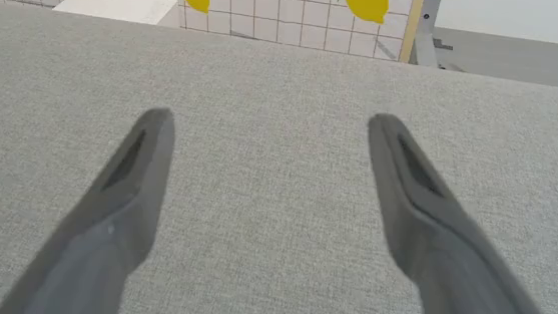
| depth at the surface at (338, 282) (centimetres) | 25.7 |
| the surface at (338, 282) / the surface at (276, 299) distance (centimetres) | 3.2 |
| deeper object, the surface at (361, 94) vs the surface at (501, 72) | surface at (501, 72) |
| closest to lens, the surface at (80, 61) or the surface at (308, 35) | surface at (80, 61) |
